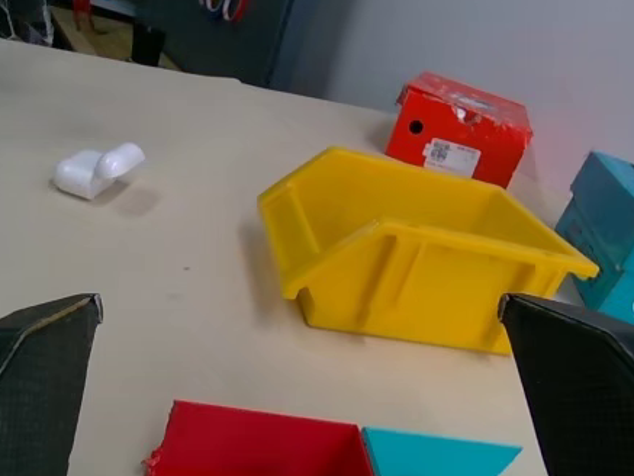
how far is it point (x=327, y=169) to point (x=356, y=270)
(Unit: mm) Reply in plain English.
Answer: I'd say 109 millimeters.
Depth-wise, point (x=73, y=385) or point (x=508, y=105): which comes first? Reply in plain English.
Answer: That's point (x=73, y=385).
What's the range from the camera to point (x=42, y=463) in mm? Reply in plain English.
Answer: Close to 71 millimeters.
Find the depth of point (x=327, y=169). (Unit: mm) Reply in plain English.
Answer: Depth: 406 millimeters.
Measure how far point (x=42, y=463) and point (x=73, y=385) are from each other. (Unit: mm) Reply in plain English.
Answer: It comes to 15 millimeters.
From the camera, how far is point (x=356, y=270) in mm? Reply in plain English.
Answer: Looks like 322 millimeters.
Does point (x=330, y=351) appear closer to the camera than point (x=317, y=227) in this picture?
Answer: yes
